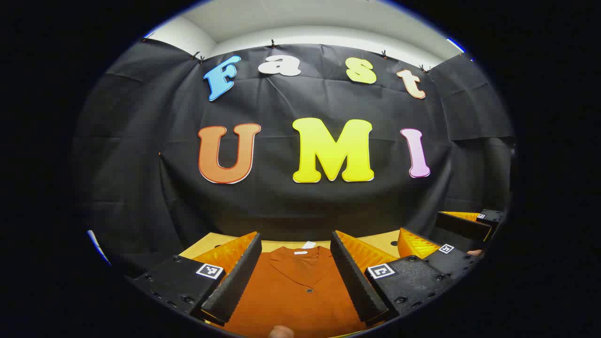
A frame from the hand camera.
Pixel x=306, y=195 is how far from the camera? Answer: 60cm
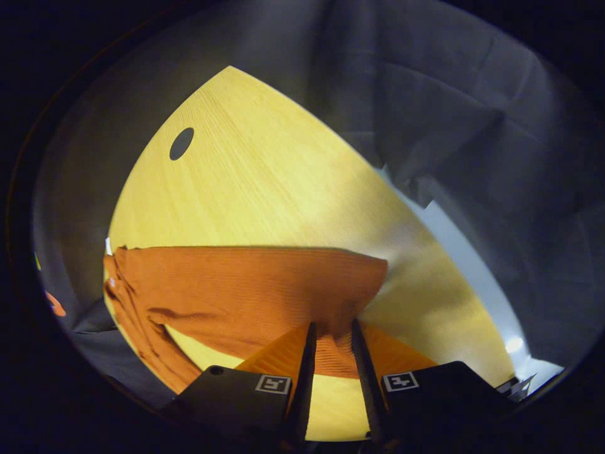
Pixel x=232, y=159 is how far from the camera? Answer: 19cm
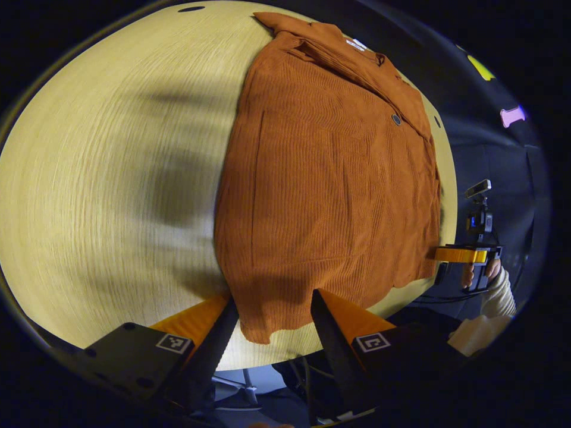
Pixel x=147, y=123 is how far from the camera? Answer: 9cm
